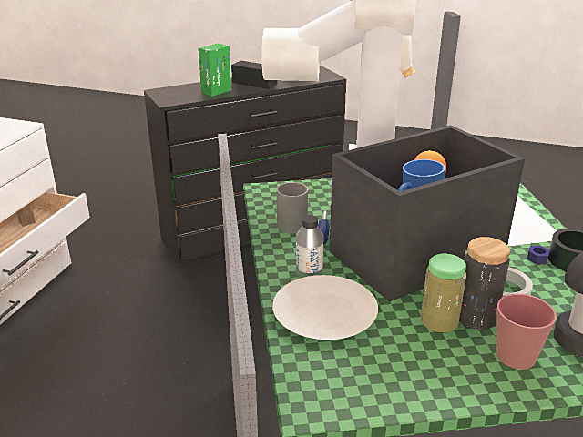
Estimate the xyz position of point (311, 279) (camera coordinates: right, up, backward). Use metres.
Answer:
(0.039, -0.117, -1.207)

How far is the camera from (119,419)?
1.819 m

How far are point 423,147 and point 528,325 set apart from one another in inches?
17.15

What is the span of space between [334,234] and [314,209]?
8.15 inches

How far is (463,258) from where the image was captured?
1228 millimetres

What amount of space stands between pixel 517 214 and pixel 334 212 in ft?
1.564

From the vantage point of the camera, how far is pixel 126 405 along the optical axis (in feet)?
6.117

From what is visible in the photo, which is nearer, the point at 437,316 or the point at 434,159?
the point at 437,316

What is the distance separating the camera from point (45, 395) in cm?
189.9

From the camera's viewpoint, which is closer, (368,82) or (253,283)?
(368,82)

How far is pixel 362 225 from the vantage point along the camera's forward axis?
46.57 inches

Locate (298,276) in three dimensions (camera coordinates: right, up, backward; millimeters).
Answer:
(13, -113, -1242)

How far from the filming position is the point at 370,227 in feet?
3.807

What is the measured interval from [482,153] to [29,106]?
356.4cm

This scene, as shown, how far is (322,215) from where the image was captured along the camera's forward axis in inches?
56.04

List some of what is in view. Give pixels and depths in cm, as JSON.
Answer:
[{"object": "jar", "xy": [443, 292], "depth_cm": 104.7}, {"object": "nut", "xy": [537, 254], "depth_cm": 127.4}]

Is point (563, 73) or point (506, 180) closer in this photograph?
point (506, 180)

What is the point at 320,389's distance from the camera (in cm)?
97.8
